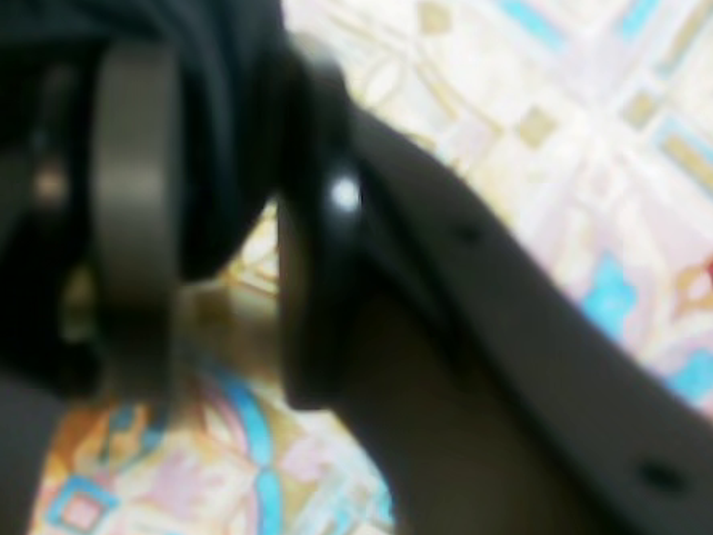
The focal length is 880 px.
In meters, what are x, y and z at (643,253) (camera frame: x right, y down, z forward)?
(0.062, -0.004, 0.208)

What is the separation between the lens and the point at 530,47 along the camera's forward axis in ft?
0.606

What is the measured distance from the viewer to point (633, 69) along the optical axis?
193 millimetres

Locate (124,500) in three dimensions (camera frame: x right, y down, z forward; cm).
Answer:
(-5.1, 5.0, 19.2)

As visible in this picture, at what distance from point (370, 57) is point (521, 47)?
0.105ft

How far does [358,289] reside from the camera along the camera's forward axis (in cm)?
9.6

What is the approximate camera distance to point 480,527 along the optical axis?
0.078m

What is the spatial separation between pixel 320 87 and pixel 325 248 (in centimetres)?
1.9

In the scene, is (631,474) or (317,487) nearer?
(631,474)

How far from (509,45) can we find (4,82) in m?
0.101

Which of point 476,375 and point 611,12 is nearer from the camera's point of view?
point 476,375

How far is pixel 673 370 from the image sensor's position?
21.9 centimetres

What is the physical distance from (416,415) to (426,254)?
1.5 cm

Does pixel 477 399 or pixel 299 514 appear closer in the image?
pixel 477 399

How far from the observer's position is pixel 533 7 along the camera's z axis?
18.2 cm

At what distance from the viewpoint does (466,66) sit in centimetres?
18.2

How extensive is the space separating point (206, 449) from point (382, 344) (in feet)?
0.369

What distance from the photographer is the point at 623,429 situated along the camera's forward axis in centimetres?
6.6

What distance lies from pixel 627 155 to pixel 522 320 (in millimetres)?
134

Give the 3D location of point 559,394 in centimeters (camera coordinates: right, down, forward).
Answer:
(1.4, 0.9, 6.9)

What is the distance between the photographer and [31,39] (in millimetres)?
139
